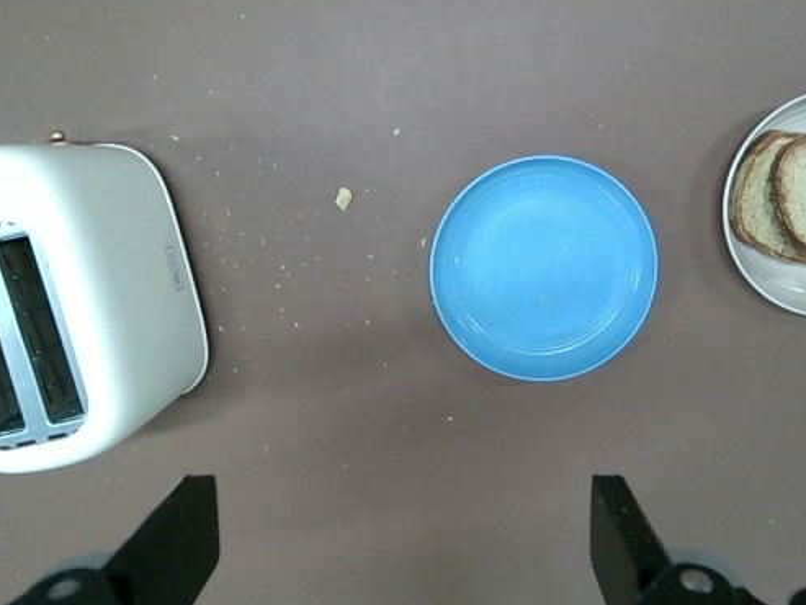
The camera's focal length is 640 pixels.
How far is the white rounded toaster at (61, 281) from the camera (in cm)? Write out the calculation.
Actual size ~ 22.2 cm
Edge pixels: (59, 143), (64, 465)
Apparent size = sqrt((64 - 59)**2 + (465 - 143)**2) = 322 px
Distance from the camera = focal length * actual size / apparent size = 640 * 22.2 / 322 = 44.1 cm
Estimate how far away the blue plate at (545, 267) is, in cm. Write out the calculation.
Actual size ~ 19.8 cm
Edge pixels: (430, 268), (656, 268)
Apparent size = 656 - 430 = 226 px
Distance from the camera = focal length * actual size / apparent size = 640 * 19.8 / 226 = 56.1 cm
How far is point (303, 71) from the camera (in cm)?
55.0
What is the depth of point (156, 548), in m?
0.118
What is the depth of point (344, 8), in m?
0.543
